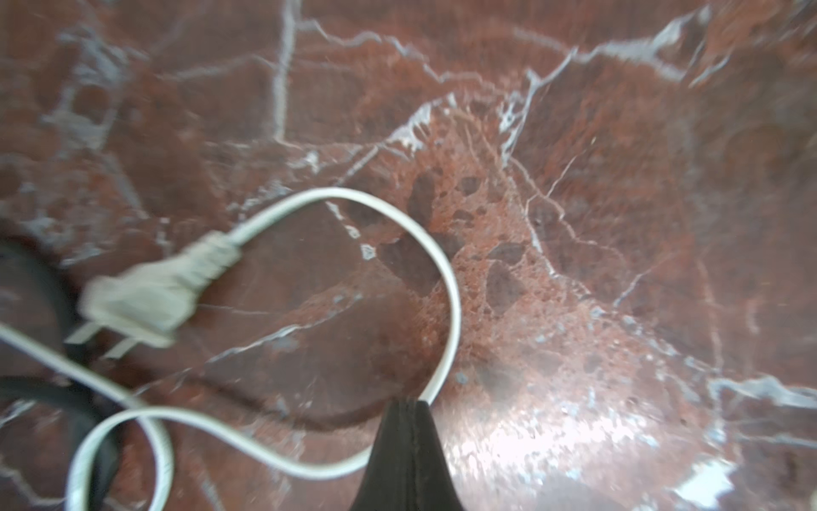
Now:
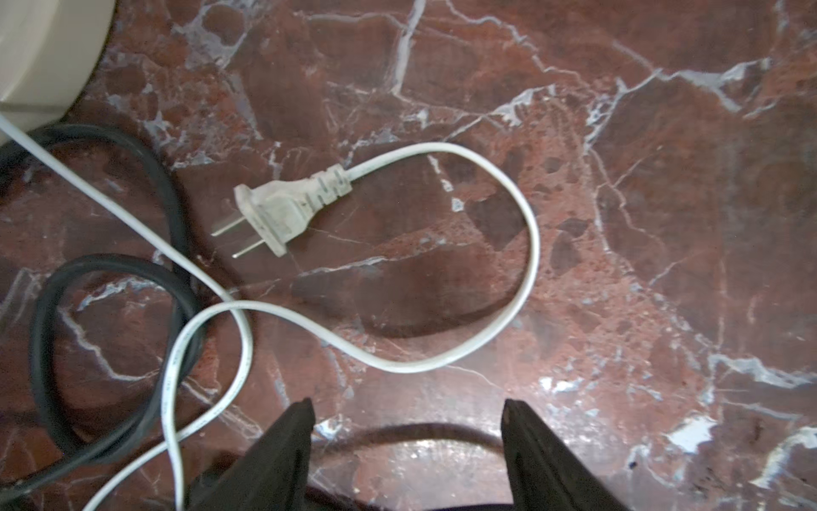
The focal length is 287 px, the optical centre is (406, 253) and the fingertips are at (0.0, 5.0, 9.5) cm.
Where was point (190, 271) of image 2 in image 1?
[83, 380]
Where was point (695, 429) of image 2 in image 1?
[708, 476]
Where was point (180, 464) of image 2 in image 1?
out of view
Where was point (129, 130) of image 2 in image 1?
[12, 235]
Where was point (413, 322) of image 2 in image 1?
[343, 394]
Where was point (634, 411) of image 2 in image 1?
[625, 464]
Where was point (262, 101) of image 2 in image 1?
[142, 177]
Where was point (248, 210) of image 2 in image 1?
[95, 312]
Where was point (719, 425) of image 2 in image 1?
[739, 468]
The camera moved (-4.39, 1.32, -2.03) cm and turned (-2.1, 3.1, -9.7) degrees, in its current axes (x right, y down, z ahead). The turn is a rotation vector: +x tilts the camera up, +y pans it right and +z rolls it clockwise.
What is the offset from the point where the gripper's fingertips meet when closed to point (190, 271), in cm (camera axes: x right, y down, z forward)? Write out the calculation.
In image 1: (83, 380)
Lens distortion: small
Without the rotation = (83, 380) rotated by (2.1, -3.1, 9.7) degrees = (33, 316)
Shift in x = 33 - 190 = -157 px
Pixels from centre = 33 - 406 = -373 px
Depth = (focal length * move right - pixels from centre * move ahead) / shift = (287 * (-4.39) - (-373) * (-2.03)) / (-157) = (-1259.93 - 757.19) / (-157) = -2017.12 / (-157) = 12.8 cm
Right of the camera = (x - centre x) * depth / focal length = (190 - 406) * 12.8 / 287 = -9.6 cm
Down from the camera = (y - centre y) * depth / focal length = (271 - 253) * 12.8 / 287 = 0.8 cm
From the fingertips = (right, down, depth) - fingertips = (-9.6, 0.8, 12.8) - (0.0, 5.0, 9.5) = (-9.6, -4.2, 3.3) cm
Would the fingertips close on that exact spot? no
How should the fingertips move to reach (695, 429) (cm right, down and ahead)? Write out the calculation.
In image 1: (708, 476)
Lens distortion: small
Without the rotation = (708, 476) rotated by (2.1, -3.1, 9.7) degrees = (632, 492)
Shift in x = 632 - 695 = -63 px
Pixels from centre = 632 - 406 = 226 px
Depth = (focal length * move right - pixels from centre * move ahead) / shift = (287 * (-4.39) - 226 * (-2.03)) / (-63) = (-1259.93 - (-458.78)) / (-63) = -801.15 / (-63) = 12.7 cm
Right of the camera ≈ 12.8 cm
Down from the camera ≈ 7.3 cm
From the fingertips = (right, down, depth) - fingertips = (12.8, 7.3, 12.7) - (0.0, 5.0, 9.5) = (12.8, 2.3, 3.2) cm
Would the fingertips close on that exact spot? no
